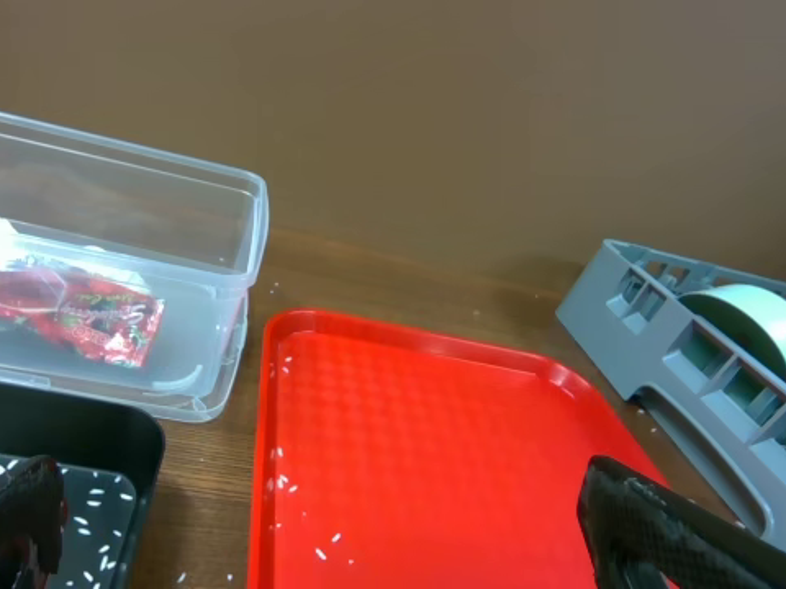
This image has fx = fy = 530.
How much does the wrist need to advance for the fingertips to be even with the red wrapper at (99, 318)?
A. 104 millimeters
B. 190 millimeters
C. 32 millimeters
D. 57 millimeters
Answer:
B
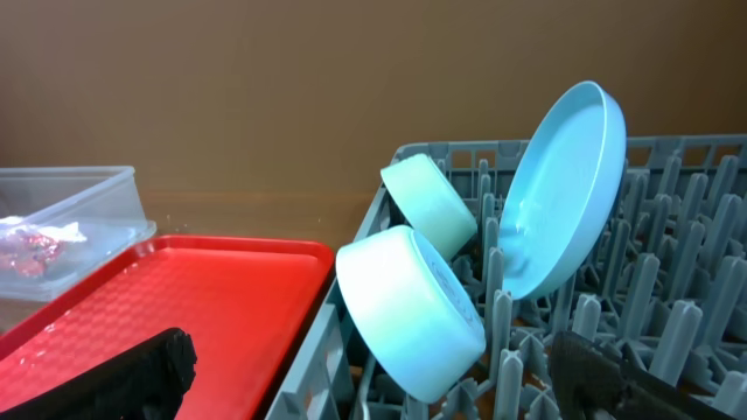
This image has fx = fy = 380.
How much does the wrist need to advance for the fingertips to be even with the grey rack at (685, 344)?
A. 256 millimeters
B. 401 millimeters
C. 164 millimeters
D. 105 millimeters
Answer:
D
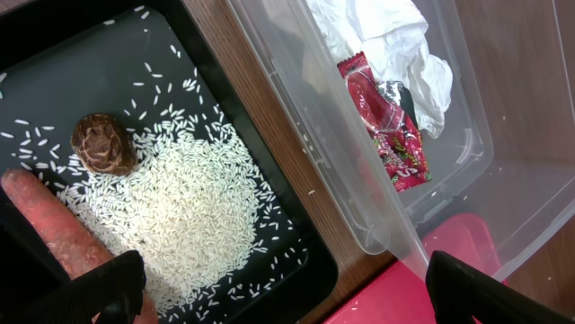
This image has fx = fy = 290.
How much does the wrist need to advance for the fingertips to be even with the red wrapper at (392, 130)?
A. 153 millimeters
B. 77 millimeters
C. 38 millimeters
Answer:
A
